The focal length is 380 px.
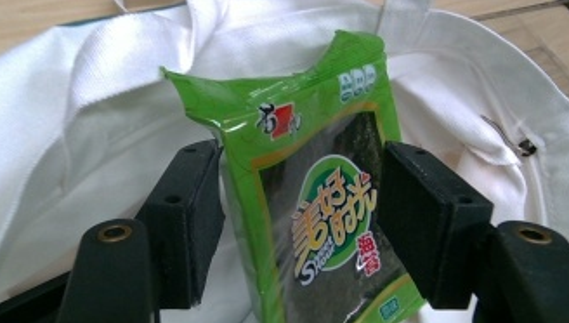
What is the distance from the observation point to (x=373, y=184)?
178 millimetres

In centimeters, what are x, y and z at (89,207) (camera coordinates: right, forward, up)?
(-7.3, 13.8, -1.7)

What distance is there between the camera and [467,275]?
0.268 feet

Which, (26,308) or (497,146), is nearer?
(26,308)

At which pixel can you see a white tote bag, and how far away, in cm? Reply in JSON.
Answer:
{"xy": [13, 164], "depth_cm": 12.5}

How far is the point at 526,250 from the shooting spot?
69 millimetres

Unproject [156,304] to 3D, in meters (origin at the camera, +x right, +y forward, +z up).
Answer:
(-0.021, 0.060, -0.023)

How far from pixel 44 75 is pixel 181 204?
103 mm

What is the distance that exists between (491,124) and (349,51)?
108 mm

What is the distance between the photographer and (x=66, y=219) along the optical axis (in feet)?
0.428

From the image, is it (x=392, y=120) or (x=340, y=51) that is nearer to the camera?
(x=340, y=51)

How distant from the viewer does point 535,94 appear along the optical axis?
0.203 m

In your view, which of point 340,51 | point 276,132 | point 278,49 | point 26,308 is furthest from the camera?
point 278,49

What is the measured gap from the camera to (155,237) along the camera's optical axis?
74 mm

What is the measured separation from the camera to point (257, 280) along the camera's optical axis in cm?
13.4

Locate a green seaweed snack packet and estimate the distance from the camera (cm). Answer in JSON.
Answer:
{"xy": [316, 127], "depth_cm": 14.8}

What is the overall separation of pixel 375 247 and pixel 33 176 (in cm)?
14.0

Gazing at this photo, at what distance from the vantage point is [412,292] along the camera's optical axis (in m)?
0.188

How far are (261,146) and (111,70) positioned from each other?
0.173ft
